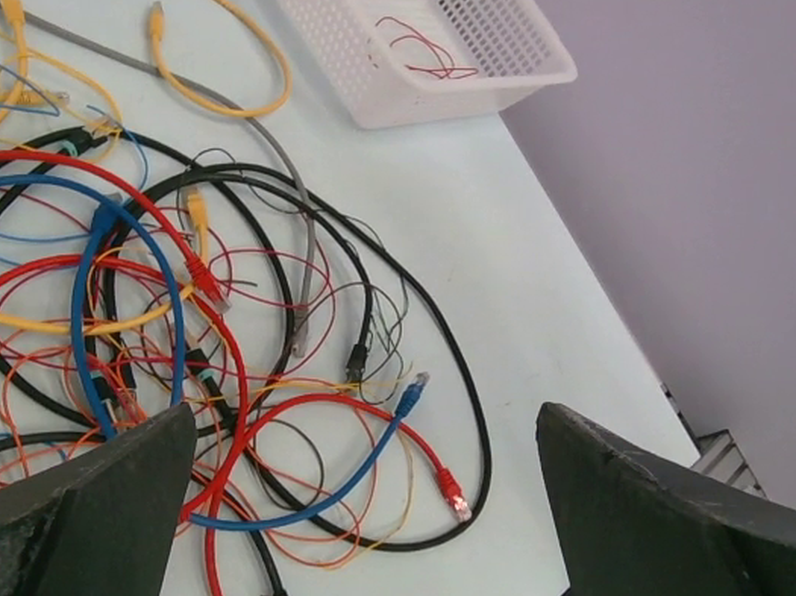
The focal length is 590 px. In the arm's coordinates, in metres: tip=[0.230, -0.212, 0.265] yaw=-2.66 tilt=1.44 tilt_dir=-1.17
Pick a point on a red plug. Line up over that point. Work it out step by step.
Red plug: pixel (448, 484)
Spot straight below the gripper: (136, 575)
Gap right in the image ~ 0.223 m
Gap up in the image ~ 0.088 m
Image right, in the arm's axes = (cos(yaw), sin(yaw)) = (cos(-2.66), sin(-2.66)) = (-0.886, -0.463)
Image up, in the arm's axes = (-sin(yaw), cos(yaw)) = (0.463, -0.886)
Move = gap right * image right + gap up * image up = 0.223 * (-0.886, -0.463) + 0.088 * (0.463, -0.886) = (-0.157, -0.181) m
Target = tip + move = (0.230, -0.212) + (-0.157, -0.181) = (0.073, -0.393) m
Length of the move = sqrt((-0.157)**2 + (-0.181)**2) = 0.240 m
Lined up before the move (within 0.02 m)? 0.240 >= 0.02, so no
